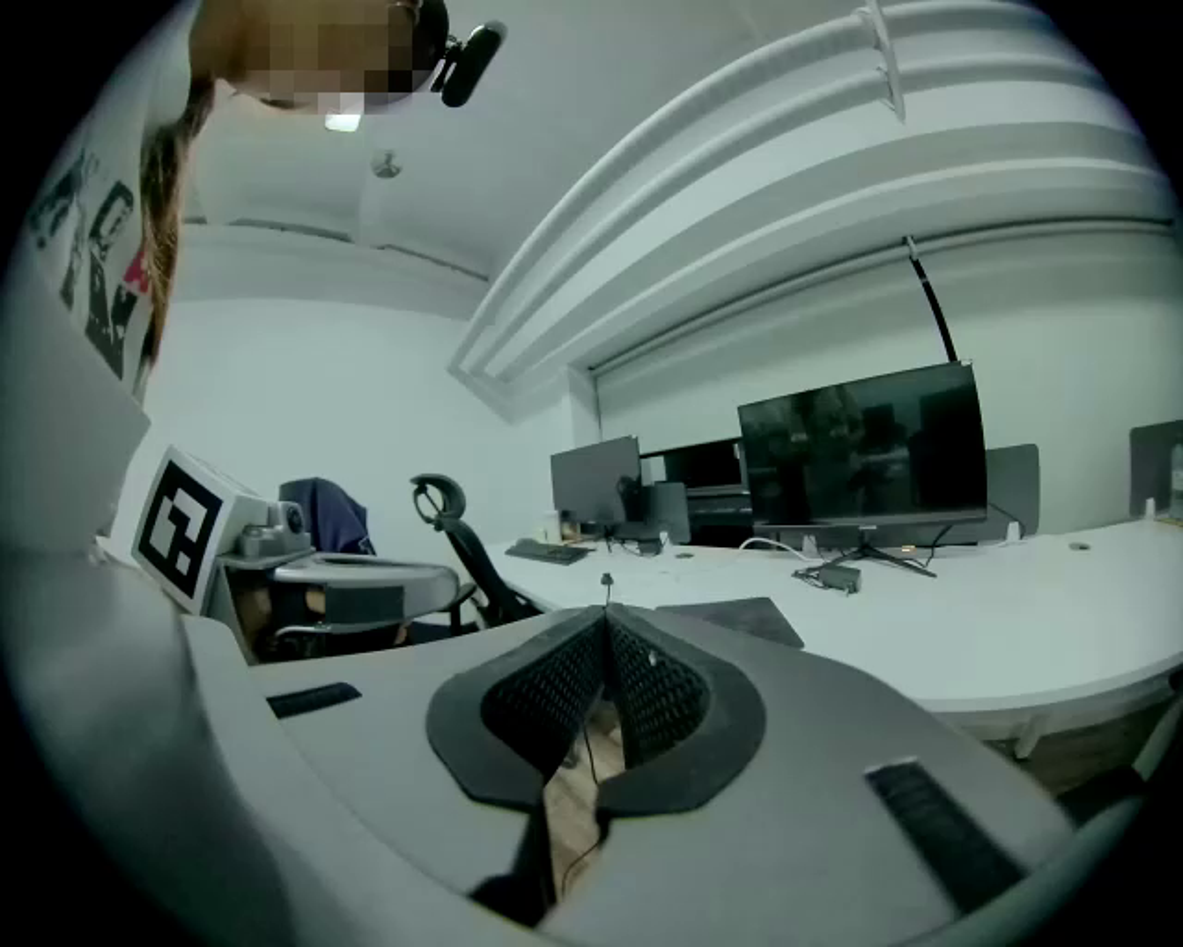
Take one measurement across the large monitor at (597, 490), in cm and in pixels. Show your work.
True size ≈ 35.6 cm
Edge pixels: (593, 445), (600, 524)
Size in pixels = √((600 - 593)² + (524 - 445)²) = 79 px
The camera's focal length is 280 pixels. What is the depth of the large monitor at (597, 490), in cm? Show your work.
Distance = focal length × true size / size in pixels = 280 × 35.6 / 79 = 126.2 cm
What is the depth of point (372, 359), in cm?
152.0
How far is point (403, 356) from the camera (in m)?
1.67
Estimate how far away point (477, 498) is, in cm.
193.5
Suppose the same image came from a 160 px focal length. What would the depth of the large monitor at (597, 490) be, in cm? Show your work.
Distance = focal length × true size / size in pixels = 160 × 35.6 / 79 = 72.1 cm
